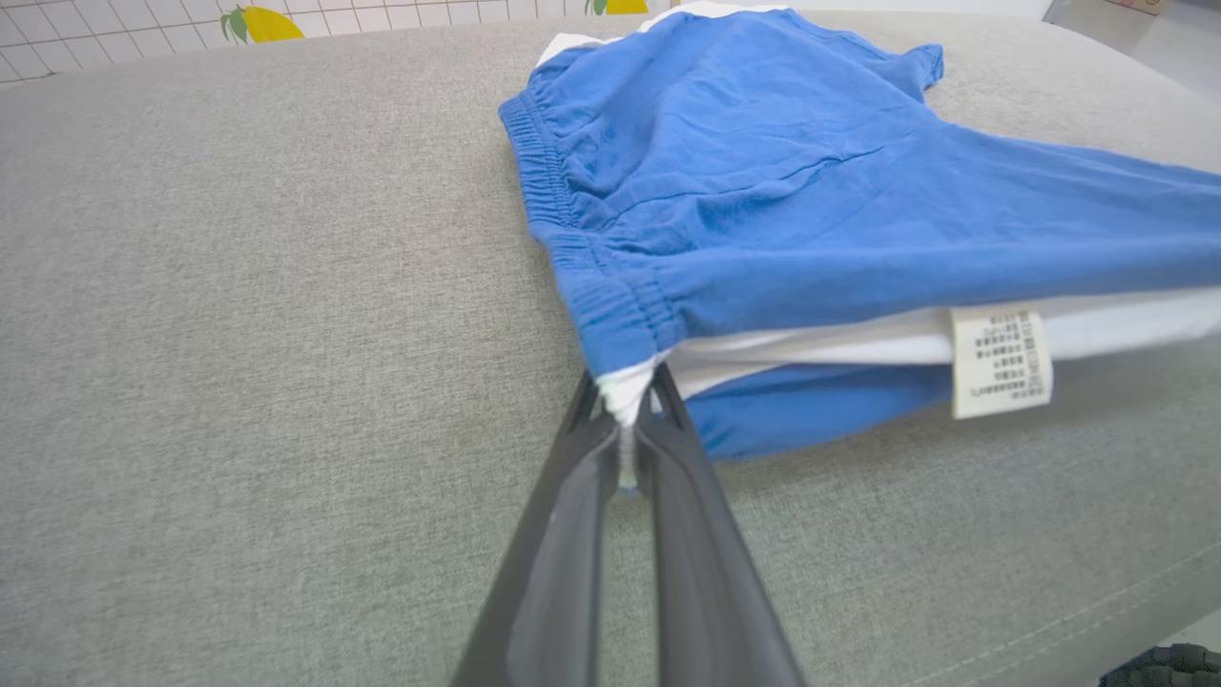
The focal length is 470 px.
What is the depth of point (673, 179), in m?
0.20
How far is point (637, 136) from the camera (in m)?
0.24
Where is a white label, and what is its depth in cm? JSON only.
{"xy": [1003, 361], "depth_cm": 12.4}
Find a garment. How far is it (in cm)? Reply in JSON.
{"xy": [760, 198], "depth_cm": 20.3}
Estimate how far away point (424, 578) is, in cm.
13.1
